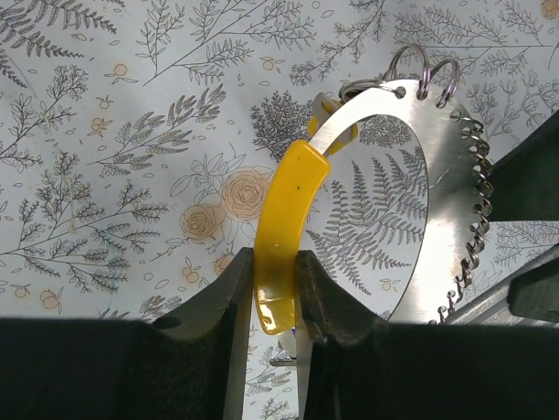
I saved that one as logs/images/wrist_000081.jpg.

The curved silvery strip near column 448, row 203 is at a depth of 13.8 cm.
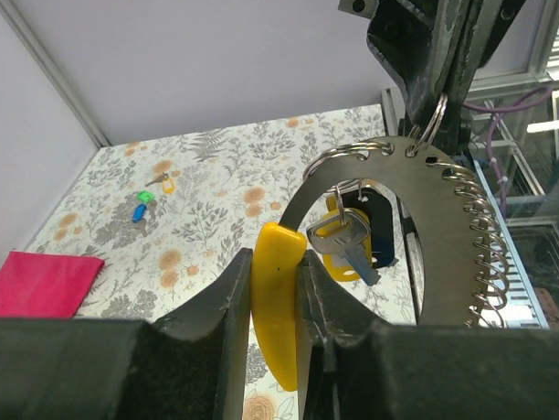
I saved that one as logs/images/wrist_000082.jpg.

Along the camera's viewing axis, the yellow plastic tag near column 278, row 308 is 12.6 cm out.
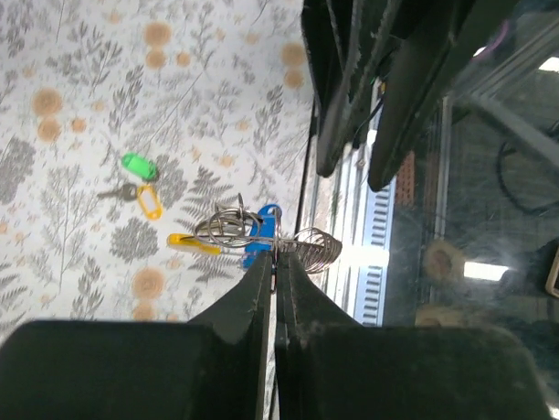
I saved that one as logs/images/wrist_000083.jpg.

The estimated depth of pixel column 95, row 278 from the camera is 45.5 cm.
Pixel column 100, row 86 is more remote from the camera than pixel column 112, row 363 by 46.9 cm.
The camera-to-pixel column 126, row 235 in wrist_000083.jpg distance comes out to 46.8 cm.
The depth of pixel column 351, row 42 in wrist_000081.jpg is 28.4 cm.
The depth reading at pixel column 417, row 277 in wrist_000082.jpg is 45.0 cm.
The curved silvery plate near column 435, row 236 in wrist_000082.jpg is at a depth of 12.6 cm.
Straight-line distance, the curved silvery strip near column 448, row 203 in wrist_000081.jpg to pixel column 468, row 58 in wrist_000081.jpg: 23.1 cm.
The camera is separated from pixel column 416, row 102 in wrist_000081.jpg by 12.4 cm.
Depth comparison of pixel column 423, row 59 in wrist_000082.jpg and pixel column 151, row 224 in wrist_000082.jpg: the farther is pixel column 151, row 224 in wrist_000082.jpg.
